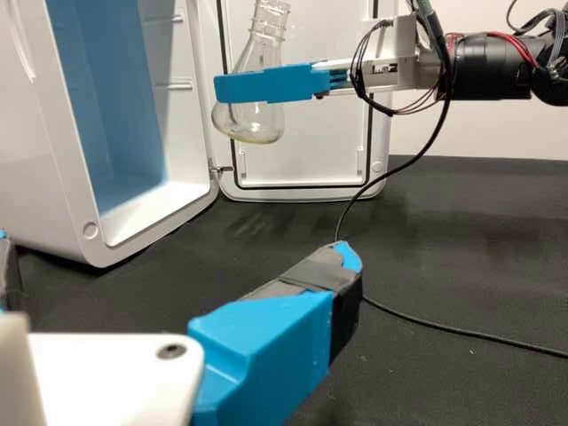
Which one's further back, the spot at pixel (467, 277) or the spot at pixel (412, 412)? The spot at pixel (467, 277), by depth.
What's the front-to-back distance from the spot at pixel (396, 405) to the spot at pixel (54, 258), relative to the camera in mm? 225 mm, approximately.
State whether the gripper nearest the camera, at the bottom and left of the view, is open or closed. Open
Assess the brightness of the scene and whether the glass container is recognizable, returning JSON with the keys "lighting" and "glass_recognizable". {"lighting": "adequate", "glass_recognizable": true}
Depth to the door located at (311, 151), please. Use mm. 604 mm.
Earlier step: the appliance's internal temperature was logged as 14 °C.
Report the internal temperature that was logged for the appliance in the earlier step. 14 °C
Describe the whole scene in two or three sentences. A robot arm with blue fingers reaches in from the upper right and holds a clear glass flask in front of the open door of a white, box-shaped appliance with a blue interior. The appliance stands on a black surface, with a black cable running across it. Blue and dark grey parts of the camera's own gripper appear in the foreground.
